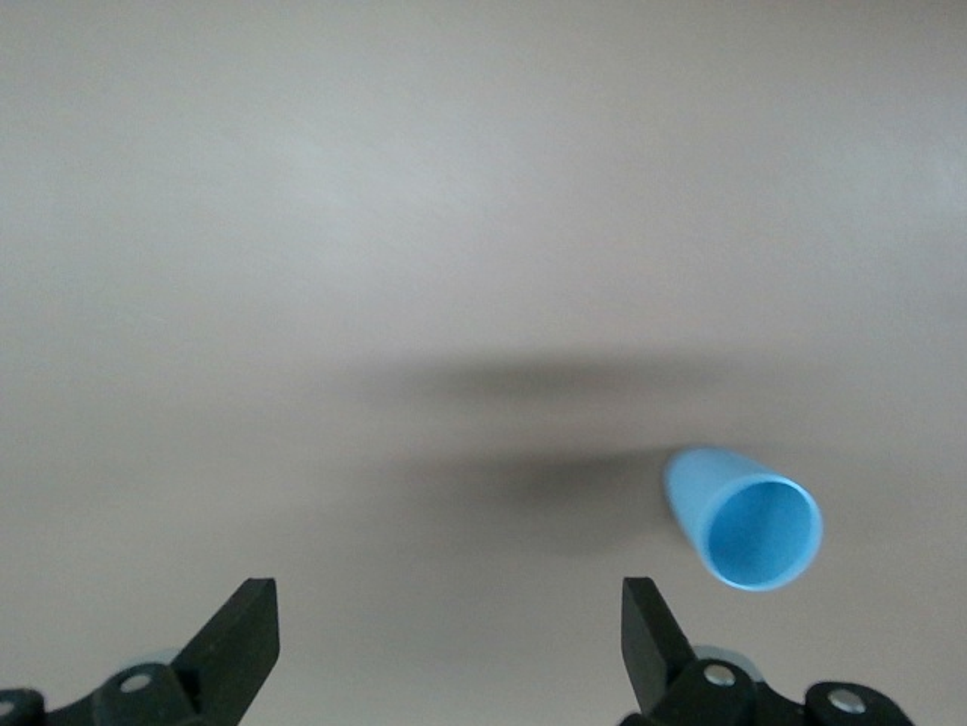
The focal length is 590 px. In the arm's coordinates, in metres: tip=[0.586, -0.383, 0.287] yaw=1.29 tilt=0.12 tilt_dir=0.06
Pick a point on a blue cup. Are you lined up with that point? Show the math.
Blue cup: pixel (760, 515)
Spot straight below the gripper: (458, 372)
Gap right in the picture ≈ 0.221 m
Gap up in the picture ≈ -0.104 m
Picture right, in the arm's axes = (cos(yaw), sin(yaw)) = (cos(1.29), sin(1.29)) = (0.277, 0.961)
Picture up, in the arm's axes = (-sin(yaw), cos(yaw)) = (-0.961, 0.277)
Move = gap right · picture right + gap up · picture up = 0.221 · (0.277, 0.961) + (-0.104) · (-0.961, 0.277) = (0.161, 0.184) m
Goal = tip + move = (0.586, -0.383) + (0.161, 0.184) = (0.747, -0.199) m
Distance to move = √(0.161² + 0.184²) = 0.244 m
Lined up (within 0.02 m)? 0.244 ≥ 0.02, so no
